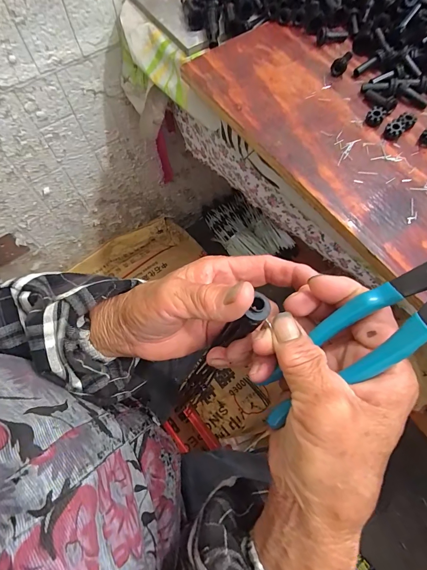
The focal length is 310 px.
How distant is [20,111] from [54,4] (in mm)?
173

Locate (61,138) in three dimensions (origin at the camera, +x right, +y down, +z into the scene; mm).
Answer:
(-304, -293, 625)

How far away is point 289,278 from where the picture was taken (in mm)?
223

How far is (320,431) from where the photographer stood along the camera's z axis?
0.479 feet

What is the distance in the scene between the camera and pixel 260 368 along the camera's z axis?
0.629 ft

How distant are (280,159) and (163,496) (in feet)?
1.18

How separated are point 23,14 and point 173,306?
0.54 metres

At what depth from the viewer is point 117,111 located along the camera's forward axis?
2.150 feet

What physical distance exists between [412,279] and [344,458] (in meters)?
0.10

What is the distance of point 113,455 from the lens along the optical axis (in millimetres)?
221

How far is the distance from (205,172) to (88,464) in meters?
0.90

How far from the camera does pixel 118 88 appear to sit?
2.024ft

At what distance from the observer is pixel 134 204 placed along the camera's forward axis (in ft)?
2.93

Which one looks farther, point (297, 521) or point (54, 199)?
point (54, 199)

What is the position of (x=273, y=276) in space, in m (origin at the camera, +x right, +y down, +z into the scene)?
(0.043, -0.006, 0.227)

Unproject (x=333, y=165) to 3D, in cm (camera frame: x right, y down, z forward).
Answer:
(13.3, -13.1, 34.5)

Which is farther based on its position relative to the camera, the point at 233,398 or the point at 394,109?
the point at 233,398

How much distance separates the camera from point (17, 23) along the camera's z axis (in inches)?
18.06

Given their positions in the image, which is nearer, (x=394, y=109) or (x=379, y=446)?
(x=379, y=446)

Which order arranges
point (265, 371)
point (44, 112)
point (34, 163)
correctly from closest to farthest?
1. point (265, 371)
2. point (44, 112)
3. point (34, 163)

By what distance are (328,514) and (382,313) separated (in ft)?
0.35

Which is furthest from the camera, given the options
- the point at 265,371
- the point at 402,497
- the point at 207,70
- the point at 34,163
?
the point at 402,497

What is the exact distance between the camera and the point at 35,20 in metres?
0.47
